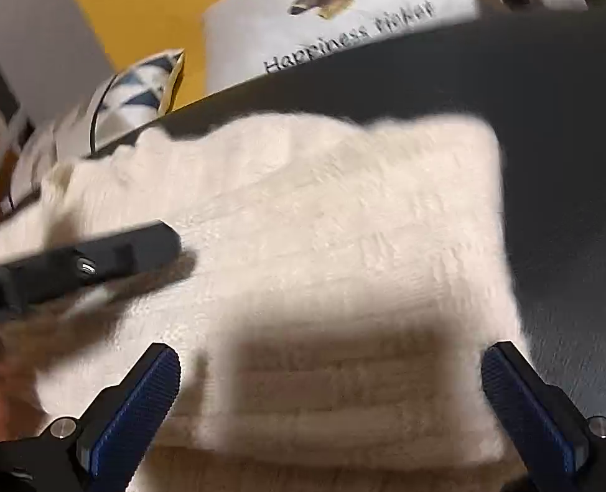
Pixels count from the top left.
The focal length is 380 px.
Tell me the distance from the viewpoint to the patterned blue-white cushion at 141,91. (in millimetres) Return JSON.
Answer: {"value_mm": 649}
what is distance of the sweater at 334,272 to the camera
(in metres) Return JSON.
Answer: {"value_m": 0.142}
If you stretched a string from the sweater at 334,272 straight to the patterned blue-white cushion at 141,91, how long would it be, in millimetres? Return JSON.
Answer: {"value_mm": 674}
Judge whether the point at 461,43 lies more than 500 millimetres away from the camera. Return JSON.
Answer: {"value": false}
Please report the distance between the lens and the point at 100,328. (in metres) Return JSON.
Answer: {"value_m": 0.177}
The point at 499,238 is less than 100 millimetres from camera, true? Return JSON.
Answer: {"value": false}
